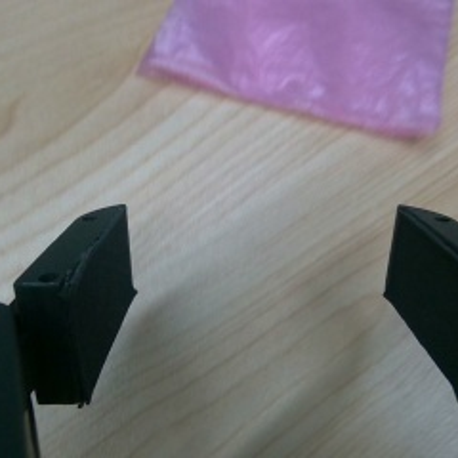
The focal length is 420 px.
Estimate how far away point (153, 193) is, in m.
0.132
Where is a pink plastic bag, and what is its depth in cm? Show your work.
Position in the image: (321, 52)
Edge pixels: (140, 69), (443, 69)
Apparent size = 443 - 140 = 303 px
Physical size ≈ 12.0 cm
Distance from the camera = focal length · physical size / apparent size = 420 · 12.0 / 303 = 16.6 cm
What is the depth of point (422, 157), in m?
0.141
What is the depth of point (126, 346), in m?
0.108
